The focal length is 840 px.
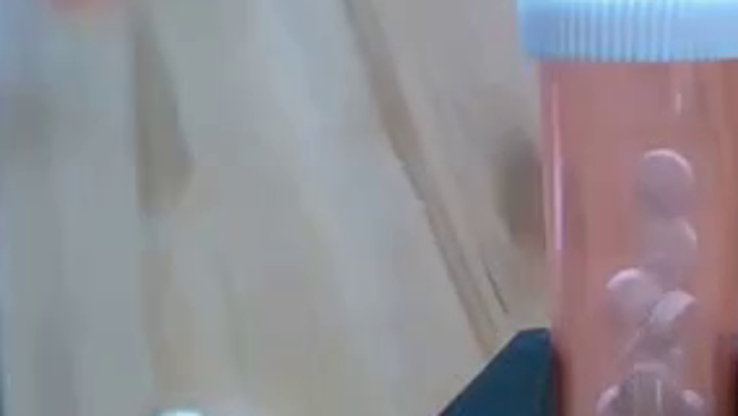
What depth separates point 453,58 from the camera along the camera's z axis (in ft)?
0.802

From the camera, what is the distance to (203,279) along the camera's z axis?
30.2 centimetres

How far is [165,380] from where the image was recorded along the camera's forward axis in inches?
11.94

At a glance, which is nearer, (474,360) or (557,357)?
(557,357)

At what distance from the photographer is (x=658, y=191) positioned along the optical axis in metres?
0.082

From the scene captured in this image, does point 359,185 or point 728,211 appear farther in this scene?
point 359,185

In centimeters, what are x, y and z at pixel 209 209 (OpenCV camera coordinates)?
(-5.3, 0.1, 30.9)

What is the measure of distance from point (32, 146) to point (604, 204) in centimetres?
36.6

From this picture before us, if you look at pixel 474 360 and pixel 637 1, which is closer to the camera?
pixel 637 1

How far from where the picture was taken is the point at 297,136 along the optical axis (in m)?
0.285

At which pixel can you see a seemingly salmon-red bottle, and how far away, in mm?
[648,258], 84 mm

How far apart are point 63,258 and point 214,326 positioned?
0.104 meters

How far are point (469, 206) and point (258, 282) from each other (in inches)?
3.32

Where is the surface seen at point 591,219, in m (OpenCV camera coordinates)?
(0.023, 0.001, 0.087)

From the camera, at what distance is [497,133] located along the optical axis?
226 millimetres

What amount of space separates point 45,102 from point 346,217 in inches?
8.13

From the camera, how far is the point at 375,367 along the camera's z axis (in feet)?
0.780

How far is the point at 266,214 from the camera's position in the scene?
11.28 inches
